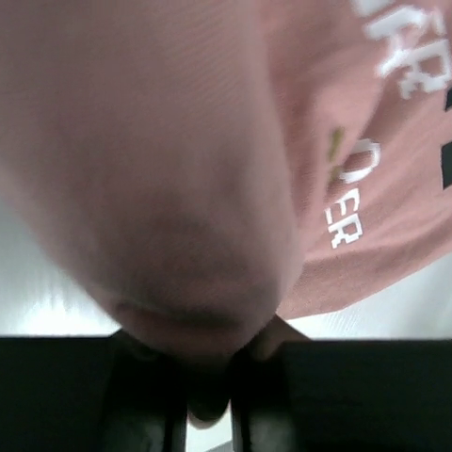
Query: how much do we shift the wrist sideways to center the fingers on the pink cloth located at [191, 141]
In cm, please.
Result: 0.5 left
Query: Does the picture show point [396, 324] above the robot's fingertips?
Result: no
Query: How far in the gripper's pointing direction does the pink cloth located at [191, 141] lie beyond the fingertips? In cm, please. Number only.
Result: 1.3
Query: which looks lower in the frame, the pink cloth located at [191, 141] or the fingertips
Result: the fingertips
